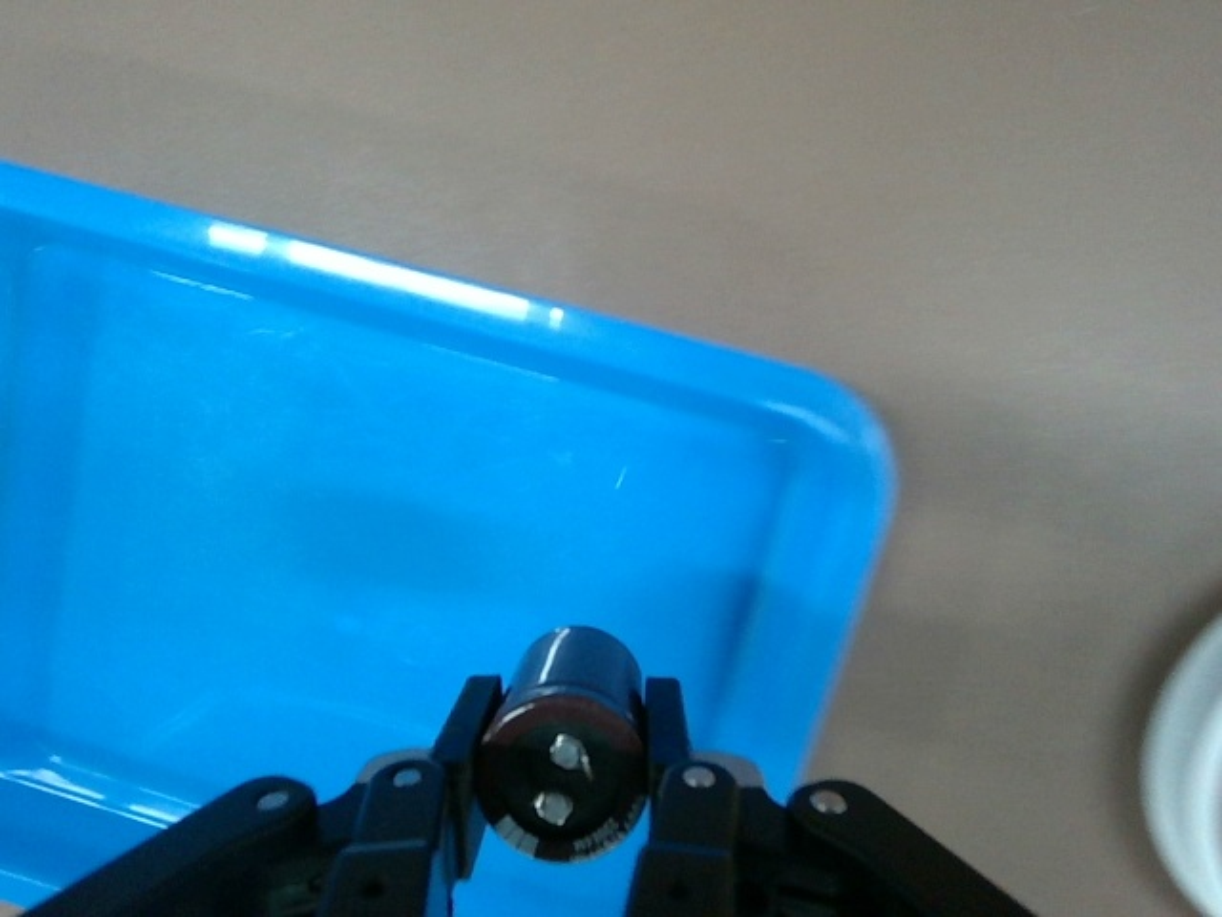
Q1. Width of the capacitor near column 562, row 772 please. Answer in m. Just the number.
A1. 0.027

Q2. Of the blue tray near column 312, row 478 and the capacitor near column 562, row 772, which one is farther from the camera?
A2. blue tray

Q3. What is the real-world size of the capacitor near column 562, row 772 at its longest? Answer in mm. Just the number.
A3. 45

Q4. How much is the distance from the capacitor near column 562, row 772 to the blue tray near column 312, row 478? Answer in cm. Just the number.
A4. 18.4

